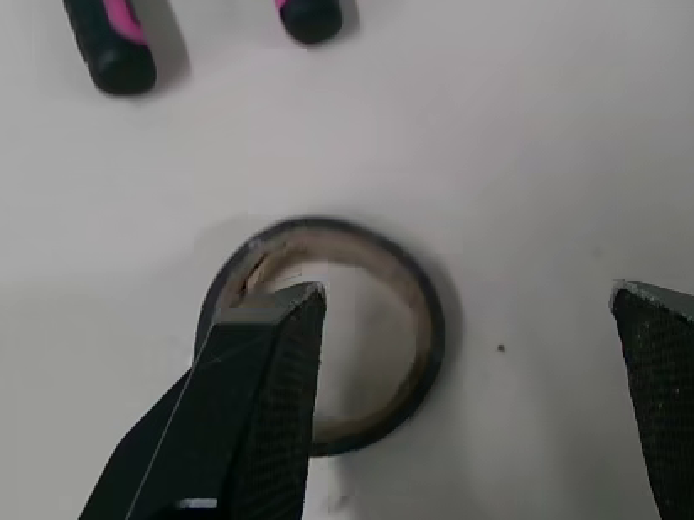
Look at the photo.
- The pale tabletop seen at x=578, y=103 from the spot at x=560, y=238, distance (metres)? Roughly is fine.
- 0.03 m
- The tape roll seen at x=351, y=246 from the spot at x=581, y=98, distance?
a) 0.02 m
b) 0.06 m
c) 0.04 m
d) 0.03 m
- b)
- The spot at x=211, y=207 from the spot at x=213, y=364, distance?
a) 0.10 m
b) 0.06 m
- b)
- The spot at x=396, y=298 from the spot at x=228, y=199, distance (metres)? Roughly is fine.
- 0.04 m
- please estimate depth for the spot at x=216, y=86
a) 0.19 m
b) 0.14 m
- b)
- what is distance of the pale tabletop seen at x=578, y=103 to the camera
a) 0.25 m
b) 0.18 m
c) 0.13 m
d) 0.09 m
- c)
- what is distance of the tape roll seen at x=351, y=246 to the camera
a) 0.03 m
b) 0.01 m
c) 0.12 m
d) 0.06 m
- c)
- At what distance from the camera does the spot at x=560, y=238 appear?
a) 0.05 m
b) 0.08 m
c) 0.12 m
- c)
